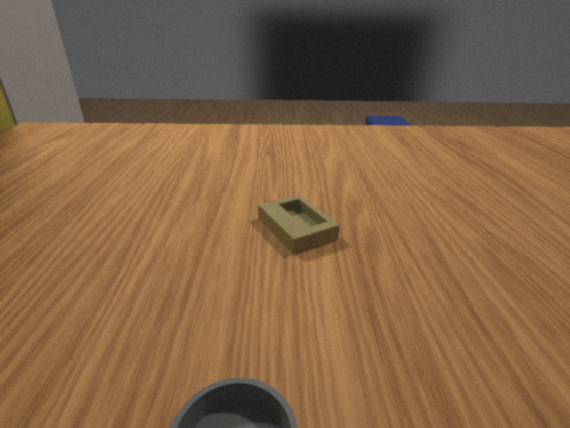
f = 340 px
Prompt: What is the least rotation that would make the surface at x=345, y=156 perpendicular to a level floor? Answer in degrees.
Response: 90

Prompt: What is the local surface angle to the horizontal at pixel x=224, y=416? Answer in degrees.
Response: 0

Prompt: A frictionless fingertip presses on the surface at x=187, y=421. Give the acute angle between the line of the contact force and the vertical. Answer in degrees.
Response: 84

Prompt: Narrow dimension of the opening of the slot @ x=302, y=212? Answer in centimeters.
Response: 2.4

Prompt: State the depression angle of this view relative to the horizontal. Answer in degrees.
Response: 30

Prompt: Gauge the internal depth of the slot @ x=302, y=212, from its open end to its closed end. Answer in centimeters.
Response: 1.1

